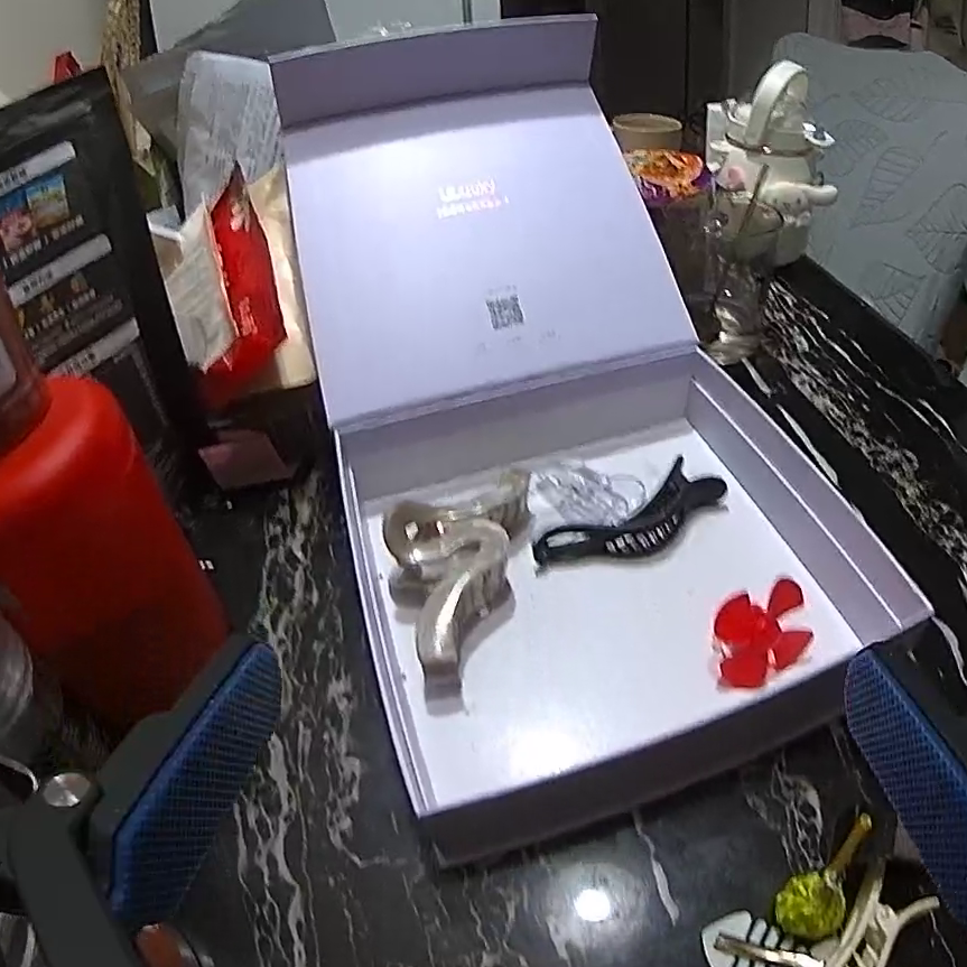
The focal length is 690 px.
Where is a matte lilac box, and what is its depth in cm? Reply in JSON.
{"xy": [786, 468], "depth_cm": 34.8}
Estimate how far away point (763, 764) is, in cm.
26.5
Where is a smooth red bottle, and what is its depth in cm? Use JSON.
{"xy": [68, 558], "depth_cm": 21.3}
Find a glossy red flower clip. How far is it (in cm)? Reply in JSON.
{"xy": [763, 620], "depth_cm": 29.0}
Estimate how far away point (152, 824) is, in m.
0.06
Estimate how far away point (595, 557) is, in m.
0.36
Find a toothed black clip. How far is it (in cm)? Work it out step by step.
Position in the image: (629, 530)
Opposite edges: (562, 564), (719, 477)
Apparent span = √((719 - 562)² + (564 - 477)²) = 179 px
True span ≈ 9.9 cm
Distance = focal length · true span / apparent span = 690 · 9.9 / 179 = 38.2 cm
